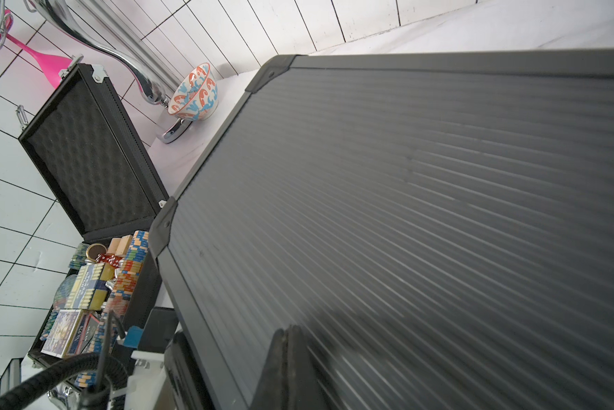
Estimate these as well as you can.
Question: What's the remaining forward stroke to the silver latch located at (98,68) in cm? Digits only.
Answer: 30.5

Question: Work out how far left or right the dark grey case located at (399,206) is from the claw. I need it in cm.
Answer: right: 4.6

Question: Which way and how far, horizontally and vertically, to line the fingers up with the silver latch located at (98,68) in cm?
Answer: left: 26.8, up: 10.8

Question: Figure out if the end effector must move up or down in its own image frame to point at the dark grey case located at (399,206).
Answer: up

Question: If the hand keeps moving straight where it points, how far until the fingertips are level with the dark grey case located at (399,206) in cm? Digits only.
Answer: 2.9

